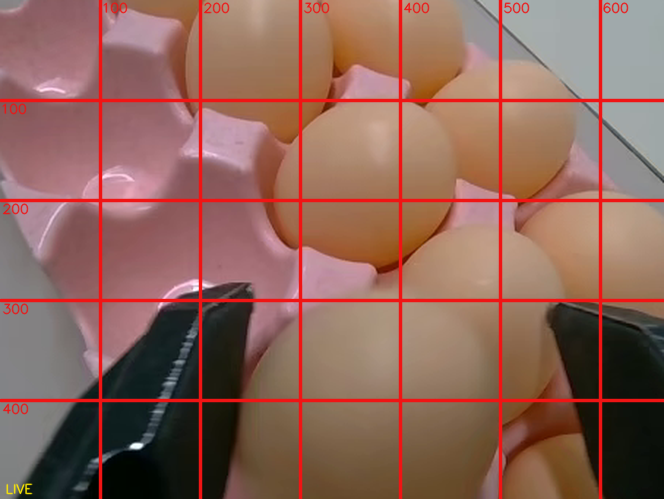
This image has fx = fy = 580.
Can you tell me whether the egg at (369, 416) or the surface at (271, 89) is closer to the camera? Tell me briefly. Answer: The egg at (369, 416) is closest.
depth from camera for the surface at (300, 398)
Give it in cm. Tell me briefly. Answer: Around 8.1 cm.
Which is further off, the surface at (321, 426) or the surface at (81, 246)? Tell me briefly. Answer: The surface at (81, 246) is more distant.
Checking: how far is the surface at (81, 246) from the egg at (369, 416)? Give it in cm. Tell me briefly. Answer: Somewhere around 7.6 cm.
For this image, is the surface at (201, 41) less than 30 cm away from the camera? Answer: yes
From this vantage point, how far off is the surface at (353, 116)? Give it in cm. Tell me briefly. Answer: About 13.4 cm from the camera.
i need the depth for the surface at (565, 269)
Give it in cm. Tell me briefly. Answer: Somewhere near 13.0 cm.
